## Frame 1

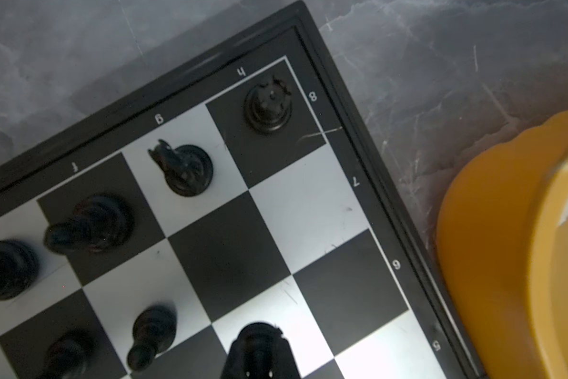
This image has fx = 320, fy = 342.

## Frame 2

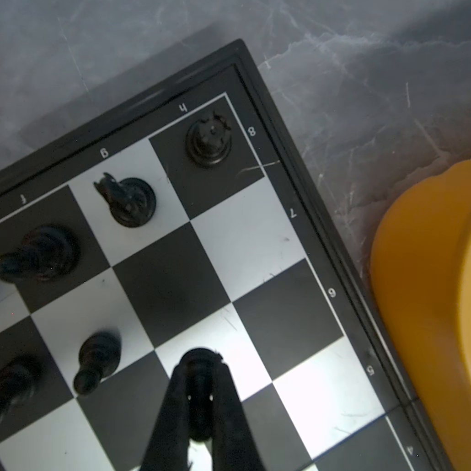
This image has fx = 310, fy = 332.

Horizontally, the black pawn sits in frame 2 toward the left.
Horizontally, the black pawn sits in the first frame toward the left.
